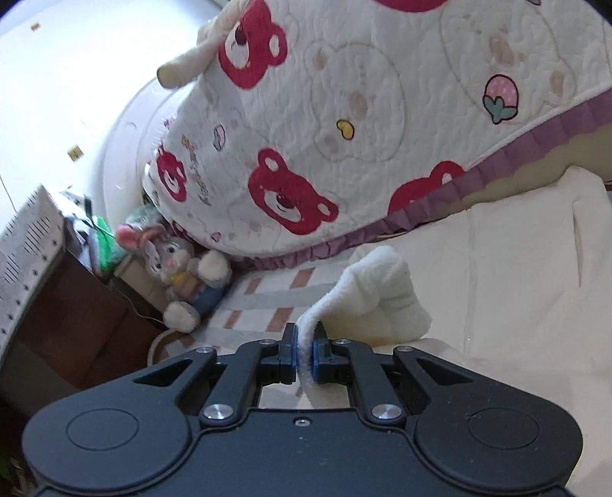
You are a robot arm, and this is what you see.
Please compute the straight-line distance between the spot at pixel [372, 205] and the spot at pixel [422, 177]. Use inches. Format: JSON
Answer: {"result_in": 6}
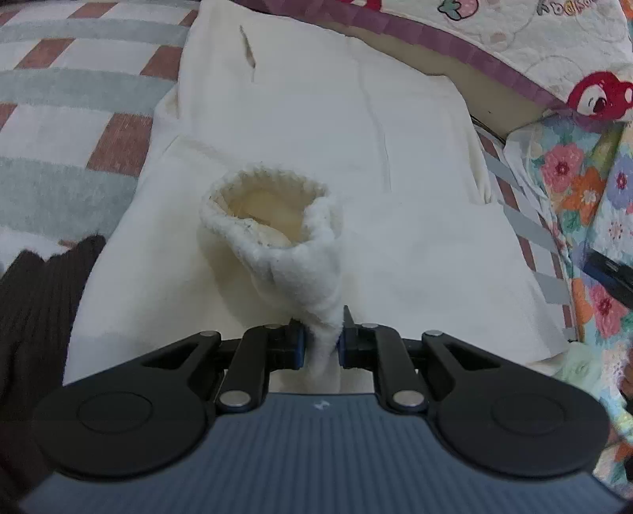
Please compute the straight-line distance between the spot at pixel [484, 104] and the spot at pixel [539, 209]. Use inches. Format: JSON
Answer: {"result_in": 12}
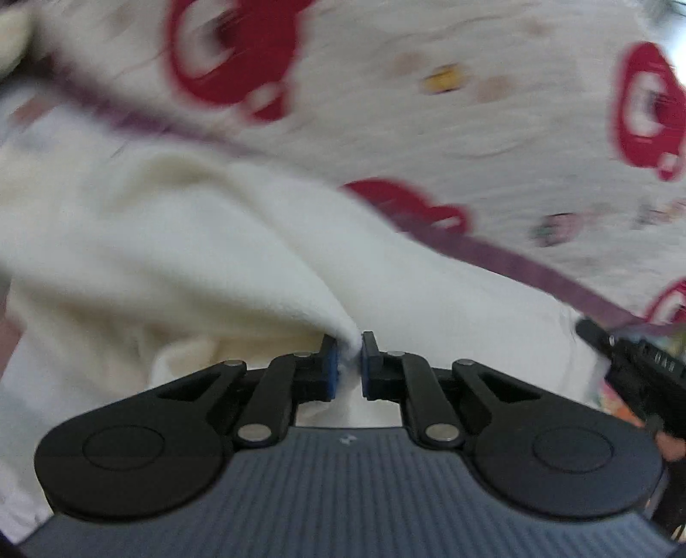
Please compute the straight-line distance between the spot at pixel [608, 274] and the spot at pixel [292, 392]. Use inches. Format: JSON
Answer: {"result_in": 24}
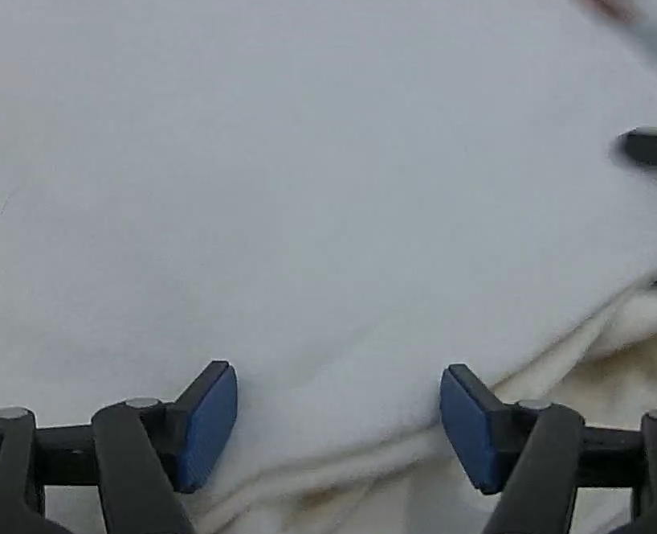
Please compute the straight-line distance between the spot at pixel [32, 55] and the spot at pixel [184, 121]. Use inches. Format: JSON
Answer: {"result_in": 3}
